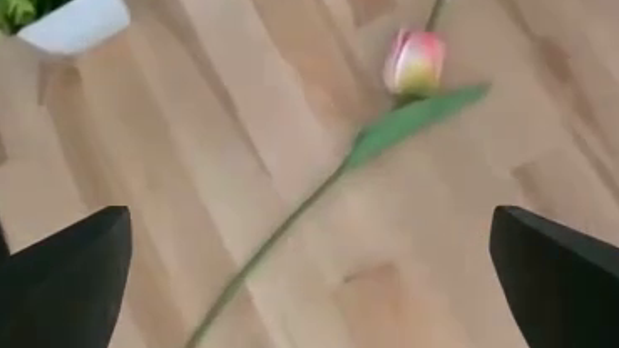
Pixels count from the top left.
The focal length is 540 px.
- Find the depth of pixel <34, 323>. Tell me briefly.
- About 7.0 centimetres from the camera.
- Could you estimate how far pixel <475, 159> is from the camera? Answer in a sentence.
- The depth is 34.6 centimetres.
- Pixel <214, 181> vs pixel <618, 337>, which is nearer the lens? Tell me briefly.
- Pixel <618, 337>, it seems.
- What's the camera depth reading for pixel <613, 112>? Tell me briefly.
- Close to 34.1 centimetres.
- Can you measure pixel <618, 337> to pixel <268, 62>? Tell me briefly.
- 31.3 centimetres
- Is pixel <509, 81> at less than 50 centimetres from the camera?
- Yes.
